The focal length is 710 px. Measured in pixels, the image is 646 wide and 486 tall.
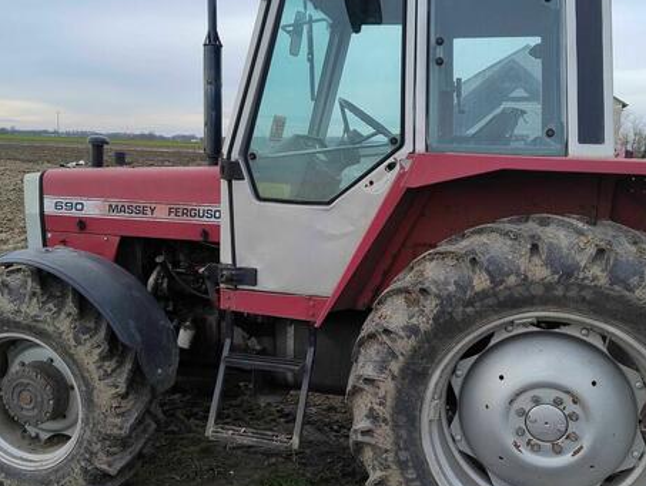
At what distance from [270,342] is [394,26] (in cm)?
167

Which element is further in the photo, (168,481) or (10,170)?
(10,170)

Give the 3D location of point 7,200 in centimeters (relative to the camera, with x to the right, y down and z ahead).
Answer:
(-697, -94, 1577)

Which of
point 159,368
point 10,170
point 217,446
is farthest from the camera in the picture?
point 10,170

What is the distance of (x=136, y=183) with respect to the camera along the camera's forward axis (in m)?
3.89

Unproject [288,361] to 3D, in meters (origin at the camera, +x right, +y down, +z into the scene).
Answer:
(-0.16, 0.57, 3.38)

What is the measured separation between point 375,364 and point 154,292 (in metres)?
1.81

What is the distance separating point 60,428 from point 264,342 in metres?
1.07

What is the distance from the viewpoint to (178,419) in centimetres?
432

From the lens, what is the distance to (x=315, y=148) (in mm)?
3222

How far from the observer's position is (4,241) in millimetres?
11530

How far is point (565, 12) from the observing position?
9.15 feet

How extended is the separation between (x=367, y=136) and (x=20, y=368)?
1979mm

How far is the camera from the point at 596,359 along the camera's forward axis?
266 centimetres

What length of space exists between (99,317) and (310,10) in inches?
66.3

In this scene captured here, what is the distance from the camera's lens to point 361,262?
2.98 meters

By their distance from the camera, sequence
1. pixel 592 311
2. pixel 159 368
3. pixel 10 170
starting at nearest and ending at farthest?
pixel 592 311 → pixel 159 368 → pixel 10 170

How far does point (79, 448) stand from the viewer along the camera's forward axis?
322 cm

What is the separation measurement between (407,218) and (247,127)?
2.81 feet

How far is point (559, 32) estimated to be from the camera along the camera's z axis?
2832mm

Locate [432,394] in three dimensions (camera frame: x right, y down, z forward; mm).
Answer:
(417, 574, 2681)

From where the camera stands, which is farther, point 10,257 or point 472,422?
point 10,257

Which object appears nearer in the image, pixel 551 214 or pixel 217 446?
pixel 551 214
